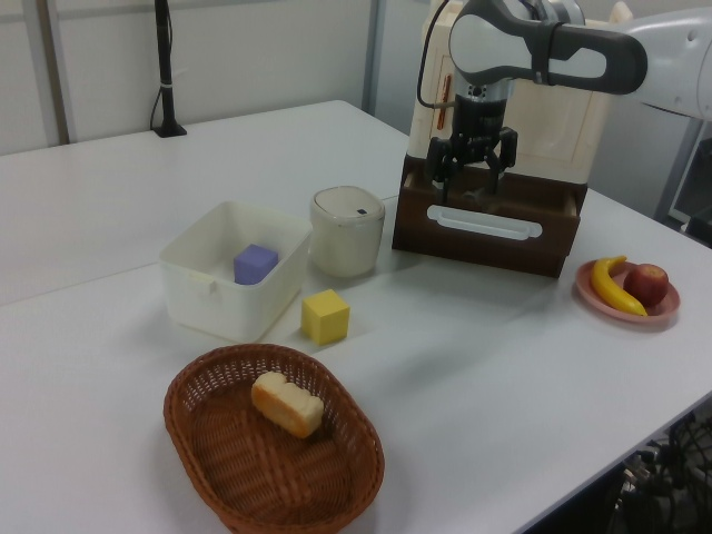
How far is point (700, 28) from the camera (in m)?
0.645
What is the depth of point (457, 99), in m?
0.976
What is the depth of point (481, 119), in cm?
96.2
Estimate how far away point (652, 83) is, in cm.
67.5
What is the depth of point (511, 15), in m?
0.771
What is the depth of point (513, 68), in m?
0.767
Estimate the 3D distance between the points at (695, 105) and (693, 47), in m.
0.055
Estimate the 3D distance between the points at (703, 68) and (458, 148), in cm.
40.1
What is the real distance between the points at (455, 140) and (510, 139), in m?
0.096
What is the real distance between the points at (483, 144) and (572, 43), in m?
0.315
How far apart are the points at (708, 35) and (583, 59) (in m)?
0.115
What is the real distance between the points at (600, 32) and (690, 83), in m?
0.103
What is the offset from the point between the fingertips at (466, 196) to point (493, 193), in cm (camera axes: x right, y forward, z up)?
4.3, 0.6, 0.6
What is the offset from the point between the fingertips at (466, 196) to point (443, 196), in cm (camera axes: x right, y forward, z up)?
-4.1, -3.1, -0.3
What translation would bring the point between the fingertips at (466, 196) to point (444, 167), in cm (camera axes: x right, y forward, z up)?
-4.0, -3.9, 4.0
